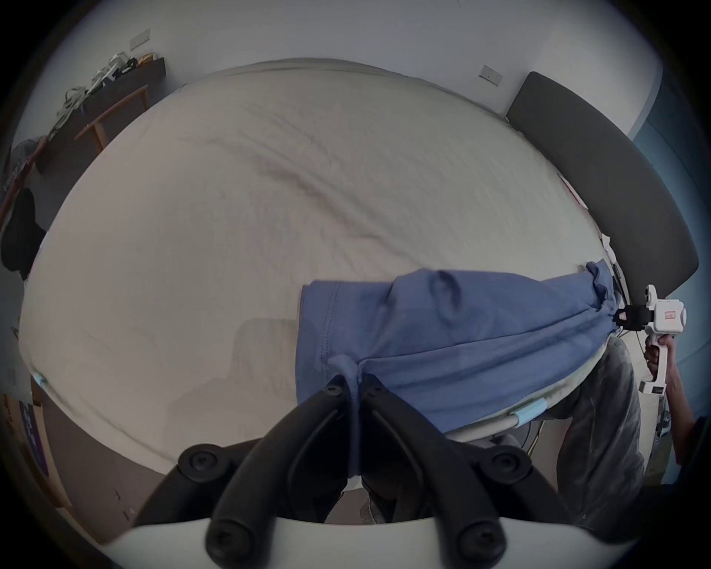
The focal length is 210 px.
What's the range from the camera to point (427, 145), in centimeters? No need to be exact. 30 cm
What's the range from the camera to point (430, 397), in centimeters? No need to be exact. 15 cm
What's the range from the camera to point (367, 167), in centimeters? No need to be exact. 23 cm
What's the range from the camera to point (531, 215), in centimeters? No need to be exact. 29 cm
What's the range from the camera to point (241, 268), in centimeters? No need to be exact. 15 cm
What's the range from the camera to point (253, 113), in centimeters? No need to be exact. 27 cm
